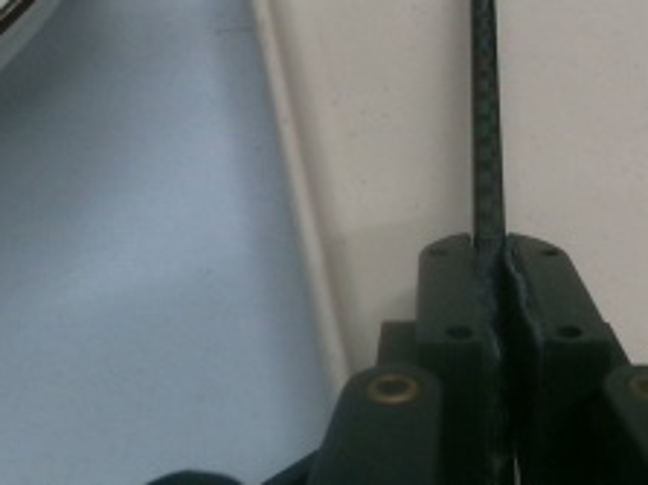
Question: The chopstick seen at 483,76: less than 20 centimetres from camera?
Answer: yes

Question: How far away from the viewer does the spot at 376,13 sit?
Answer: The depth of the spot at 376,13 is 13.3 centimetres.

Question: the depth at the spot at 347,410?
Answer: The camera sees the spot at 347,410 at a depth of 6.7 centimetres.

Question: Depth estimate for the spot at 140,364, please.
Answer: The depth of the spot at 140,364 is 10.6 centimetres.

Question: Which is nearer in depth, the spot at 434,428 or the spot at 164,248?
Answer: Comparing the spot at 434,428 and the spot at 164,248, the smaller distance from the camera belongs to the spot at 434,428.

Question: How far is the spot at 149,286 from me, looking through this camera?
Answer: In camera coordinates, the spot at 149,286 has a depth of 11.1 centimetres.

